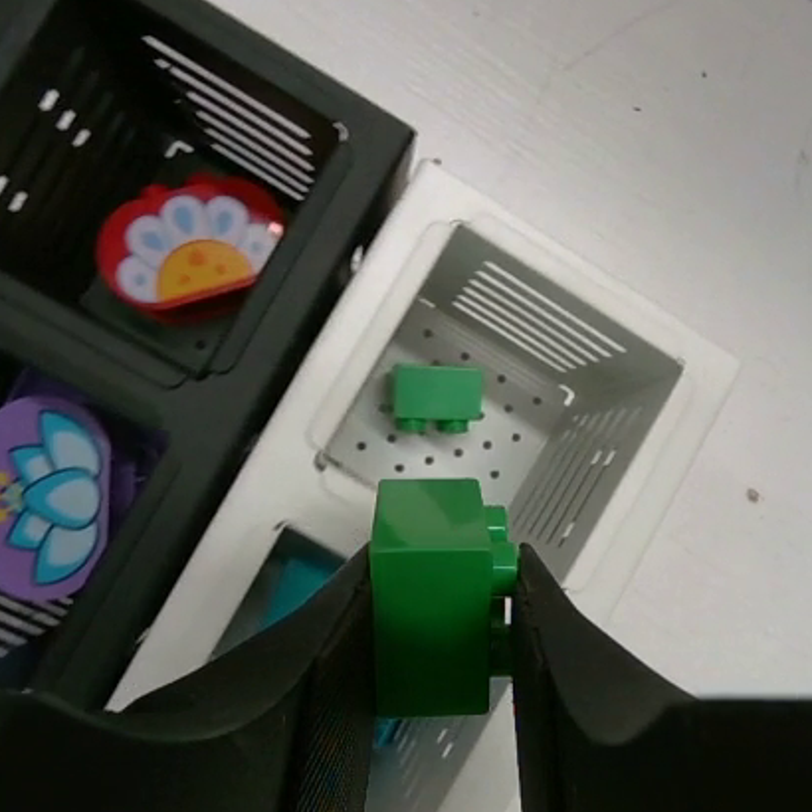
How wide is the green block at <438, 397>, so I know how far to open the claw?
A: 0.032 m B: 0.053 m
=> A
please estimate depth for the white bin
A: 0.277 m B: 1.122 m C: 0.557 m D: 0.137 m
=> A
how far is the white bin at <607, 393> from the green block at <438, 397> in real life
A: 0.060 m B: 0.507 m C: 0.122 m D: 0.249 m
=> A
